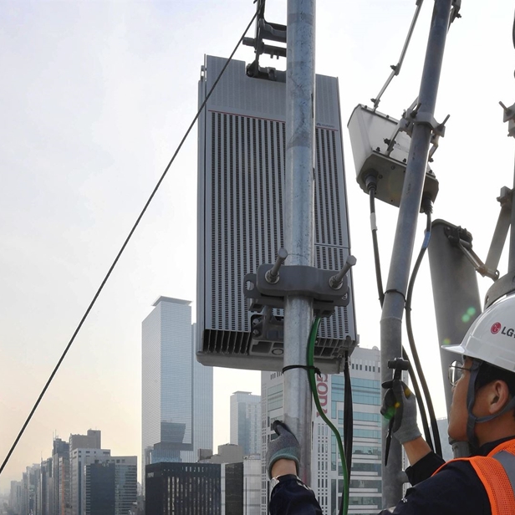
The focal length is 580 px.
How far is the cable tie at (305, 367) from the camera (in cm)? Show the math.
Edge pixels: (282, 368), (320, 370)
Physical span ≈ 12.4 cm
Span in pixels = sqrt((320 - 282)^2 + (370 - 368)^2) = 38 px
Distance = focal length * physical span / span in pixels = 580 * 12.4 / 38 = 189.3 cm
